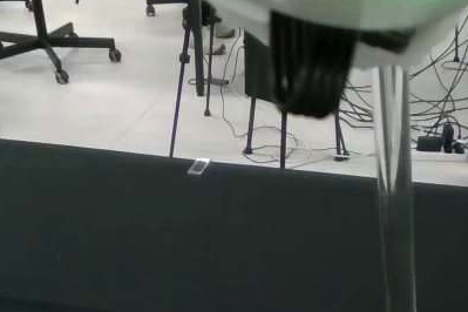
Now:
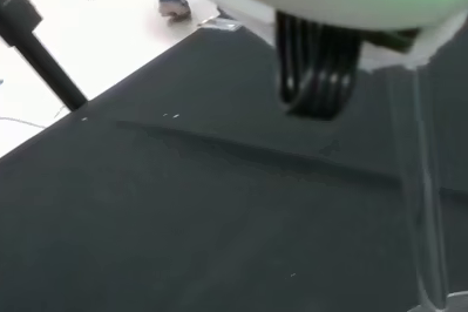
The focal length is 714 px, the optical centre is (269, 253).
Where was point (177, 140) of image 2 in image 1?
out of view
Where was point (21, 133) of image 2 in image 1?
out of view
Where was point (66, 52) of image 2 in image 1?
out of view
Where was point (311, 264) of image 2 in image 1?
out of view
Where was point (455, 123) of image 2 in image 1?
[90, 260]
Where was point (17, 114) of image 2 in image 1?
out of view
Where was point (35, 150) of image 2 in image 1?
out of view
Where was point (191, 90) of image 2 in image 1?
out of view
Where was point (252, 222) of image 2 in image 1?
out of view
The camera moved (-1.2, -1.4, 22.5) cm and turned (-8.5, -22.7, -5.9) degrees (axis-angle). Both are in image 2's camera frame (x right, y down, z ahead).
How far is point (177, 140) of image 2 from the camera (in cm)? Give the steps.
Match in image 1: out of view, so can't triangulate
Estimated depth ≈ 54.1 cm
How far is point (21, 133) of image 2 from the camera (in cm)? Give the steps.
Match in image 1: out of view, so can't triangulate
Estimated depth ≈ 223.8 cm
